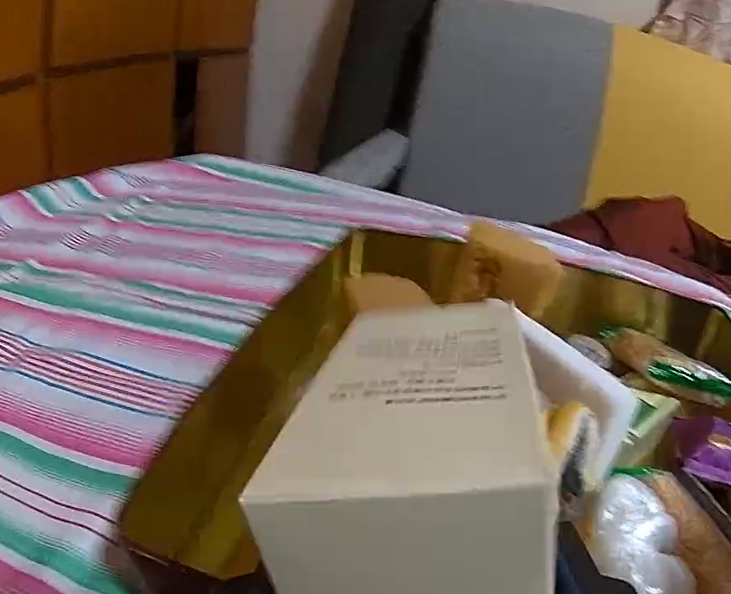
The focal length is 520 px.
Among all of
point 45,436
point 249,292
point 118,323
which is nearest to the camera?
point 45,436

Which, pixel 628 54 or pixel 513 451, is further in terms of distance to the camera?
pixel 628 54

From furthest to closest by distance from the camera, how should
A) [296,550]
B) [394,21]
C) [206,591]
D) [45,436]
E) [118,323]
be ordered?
[394,21] → [118,323] → [45,436] → [206,591] → [296,550]

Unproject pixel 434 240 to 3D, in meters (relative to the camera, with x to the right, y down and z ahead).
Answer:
(0.047, -0.039, 0.350)

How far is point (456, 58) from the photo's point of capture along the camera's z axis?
99.9 cm

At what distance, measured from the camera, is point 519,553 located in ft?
0.24

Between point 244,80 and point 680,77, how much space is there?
3.542ft

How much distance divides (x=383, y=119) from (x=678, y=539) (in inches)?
43.67

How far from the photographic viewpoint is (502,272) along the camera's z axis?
30.2 cm

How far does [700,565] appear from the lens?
143 mm

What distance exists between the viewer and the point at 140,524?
0.455ft

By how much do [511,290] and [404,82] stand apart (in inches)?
37.54

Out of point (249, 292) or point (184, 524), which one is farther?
point (249, 292)

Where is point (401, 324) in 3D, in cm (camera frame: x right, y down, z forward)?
(1.1, 0.8, 15.1)

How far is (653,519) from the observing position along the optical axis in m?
0.15

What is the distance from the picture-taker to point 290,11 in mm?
1254

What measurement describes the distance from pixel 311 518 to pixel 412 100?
111.5cm

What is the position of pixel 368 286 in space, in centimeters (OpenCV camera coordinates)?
(0.1, -0.6, 26.4)

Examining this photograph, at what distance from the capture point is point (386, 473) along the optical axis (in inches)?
3.05

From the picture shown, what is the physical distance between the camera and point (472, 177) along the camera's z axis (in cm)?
103.4

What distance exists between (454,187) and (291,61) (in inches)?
25.34

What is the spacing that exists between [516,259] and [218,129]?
115.2cm

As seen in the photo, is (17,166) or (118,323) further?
(17,166)
